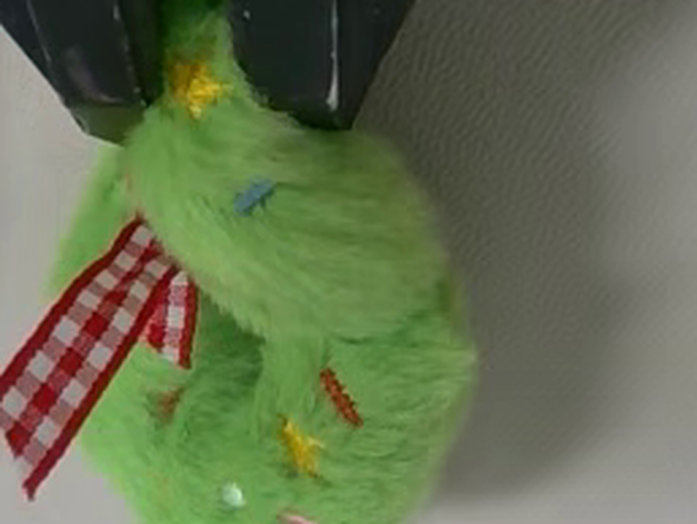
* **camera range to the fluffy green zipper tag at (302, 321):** 3.8 in
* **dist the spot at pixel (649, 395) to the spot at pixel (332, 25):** 3.0 in
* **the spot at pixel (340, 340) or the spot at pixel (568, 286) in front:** the spot at pixel (340, 340)
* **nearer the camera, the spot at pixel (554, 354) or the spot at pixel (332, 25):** the spot at pixel (332, 25)
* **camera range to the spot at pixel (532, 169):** 4.5 in
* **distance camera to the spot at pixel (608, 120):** 4.3 in
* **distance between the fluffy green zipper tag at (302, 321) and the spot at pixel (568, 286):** 1.5 in
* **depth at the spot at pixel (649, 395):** 5.1 in
